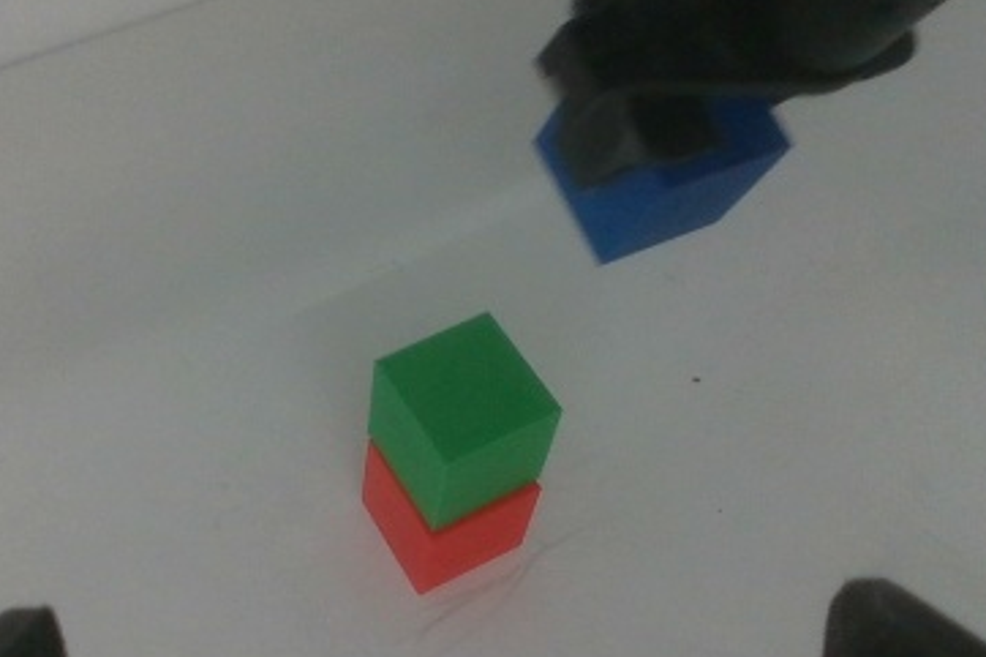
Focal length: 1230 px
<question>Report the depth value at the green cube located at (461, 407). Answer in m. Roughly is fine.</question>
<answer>0.43 m, roughly.</answer>
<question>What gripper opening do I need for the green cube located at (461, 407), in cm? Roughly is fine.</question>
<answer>Just about 6 cm.</answer>
